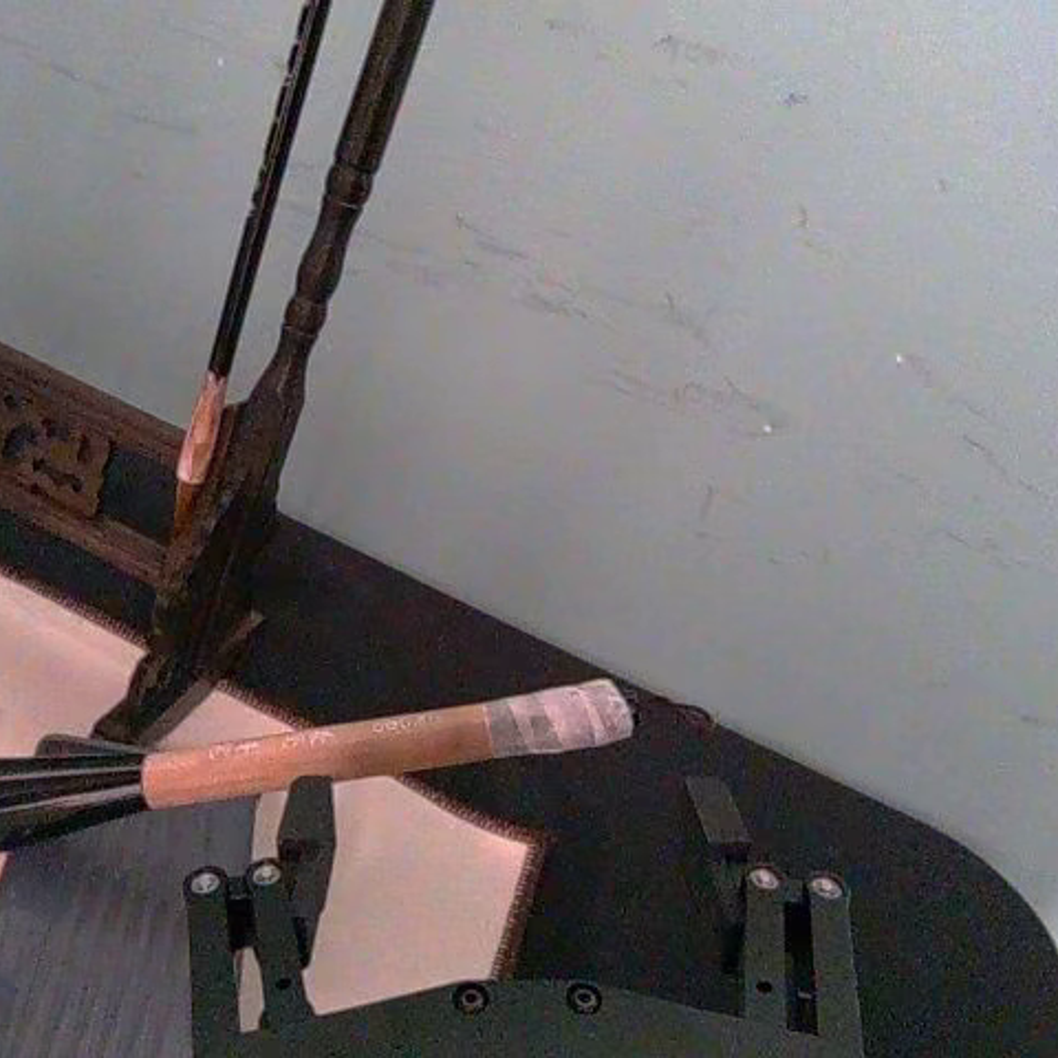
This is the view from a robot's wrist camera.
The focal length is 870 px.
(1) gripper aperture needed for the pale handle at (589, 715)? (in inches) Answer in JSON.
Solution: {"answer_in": 0.5}
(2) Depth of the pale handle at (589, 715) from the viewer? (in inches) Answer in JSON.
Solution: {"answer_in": 7.8}
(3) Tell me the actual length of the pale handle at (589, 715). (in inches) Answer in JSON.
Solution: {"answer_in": 4.5}
